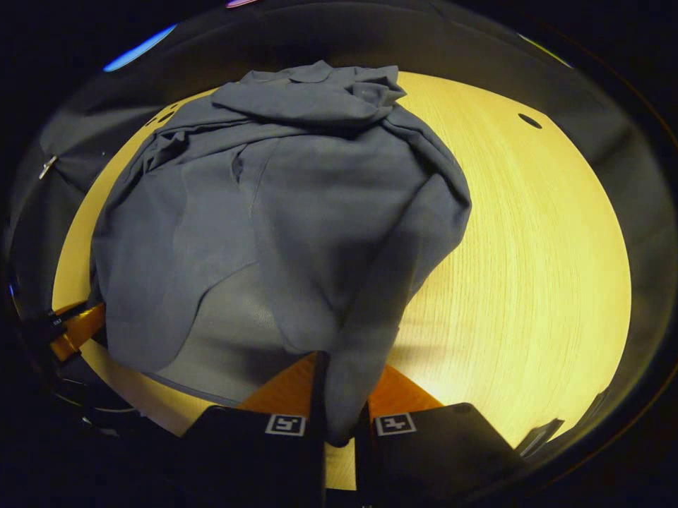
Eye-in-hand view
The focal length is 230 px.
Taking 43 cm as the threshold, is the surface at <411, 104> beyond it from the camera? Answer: No
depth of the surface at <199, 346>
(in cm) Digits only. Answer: 13.3
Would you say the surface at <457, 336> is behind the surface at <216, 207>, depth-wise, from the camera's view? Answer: No
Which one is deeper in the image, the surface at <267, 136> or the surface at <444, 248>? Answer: surface at <267, 136>
